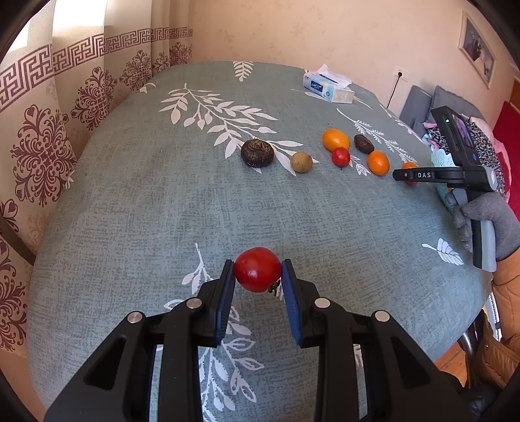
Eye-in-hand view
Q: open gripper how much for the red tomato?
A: That'd be about 28 millimetres.
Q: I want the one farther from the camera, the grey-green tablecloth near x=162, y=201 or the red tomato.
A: The grey-green tablecloth lies farther out.
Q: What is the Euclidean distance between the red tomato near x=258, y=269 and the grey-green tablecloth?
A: About 127 millimetres.
